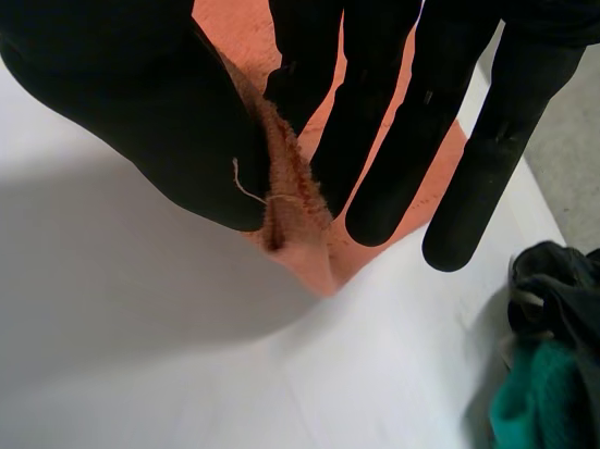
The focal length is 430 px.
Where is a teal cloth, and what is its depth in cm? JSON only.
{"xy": [536, 445], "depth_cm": 21.3}
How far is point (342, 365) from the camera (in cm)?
20.1
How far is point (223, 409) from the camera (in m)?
0.153
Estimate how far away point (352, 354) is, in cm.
20.9
